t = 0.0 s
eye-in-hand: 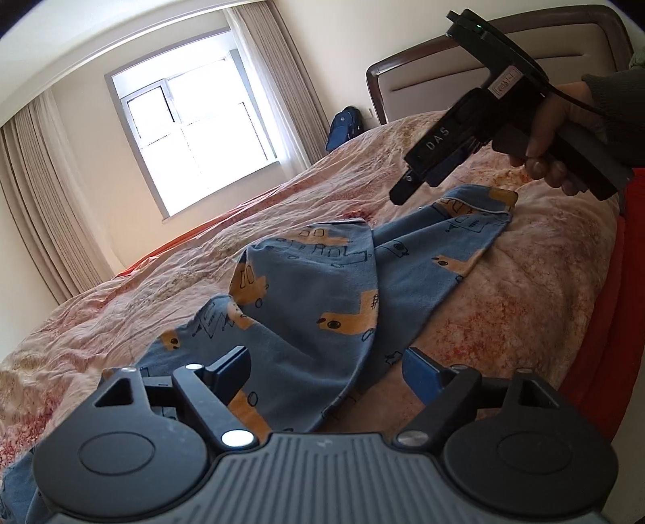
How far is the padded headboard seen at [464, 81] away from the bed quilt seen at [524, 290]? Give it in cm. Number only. 159.1
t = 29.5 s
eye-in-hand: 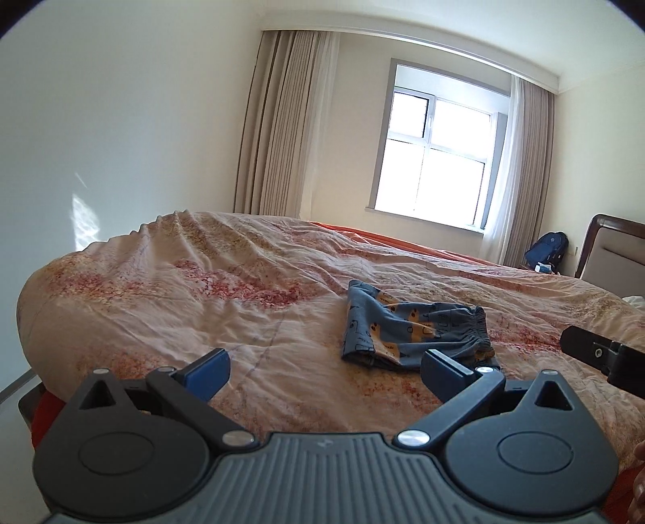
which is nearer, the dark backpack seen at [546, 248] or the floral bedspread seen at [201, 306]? floral bedspread
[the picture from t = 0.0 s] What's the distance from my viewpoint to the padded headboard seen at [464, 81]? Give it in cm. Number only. 121.0
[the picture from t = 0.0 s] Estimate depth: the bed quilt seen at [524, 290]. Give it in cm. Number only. 19.0
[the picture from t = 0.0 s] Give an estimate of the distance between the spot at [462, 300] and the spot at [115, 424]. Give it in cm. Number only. 21.3
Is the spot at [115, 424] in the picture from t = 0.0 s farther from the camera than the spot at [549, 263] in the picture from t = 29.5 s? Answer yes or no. No.
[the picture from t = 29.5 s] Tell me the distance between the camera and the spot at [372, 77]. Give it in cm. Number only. 250.5
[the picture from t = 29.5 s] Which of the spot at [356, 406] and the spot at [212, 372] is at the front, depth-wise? spot at [212, 372]
